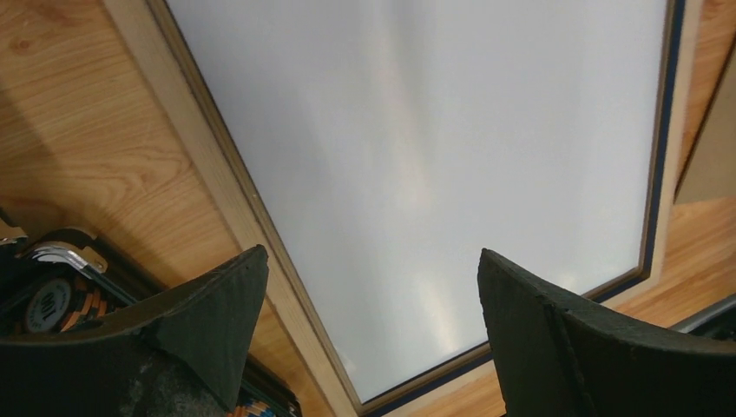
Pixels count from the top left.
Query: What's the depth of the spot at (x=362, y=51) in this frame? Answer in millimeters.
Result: 213 mm
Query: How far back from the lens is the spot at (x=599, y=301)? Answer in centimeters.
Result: 35.8 cm
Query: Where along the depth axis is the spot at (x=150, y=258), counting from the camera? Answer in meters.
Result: 0.222 m
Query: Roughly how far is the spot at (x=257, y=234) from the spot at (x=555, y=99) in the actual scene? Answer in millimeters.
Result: 224 mm
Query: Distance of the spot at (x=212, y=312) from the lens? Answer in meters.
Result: 0.098 m
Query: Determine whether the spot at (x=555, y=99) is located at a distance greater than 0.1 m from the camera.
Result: yes
